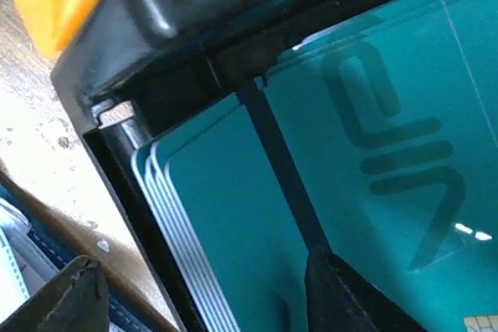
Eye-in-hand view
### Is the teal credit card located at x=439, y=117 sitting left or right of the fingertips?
Right

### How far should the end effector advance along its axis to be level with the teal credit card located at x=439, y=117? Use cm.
2 cm

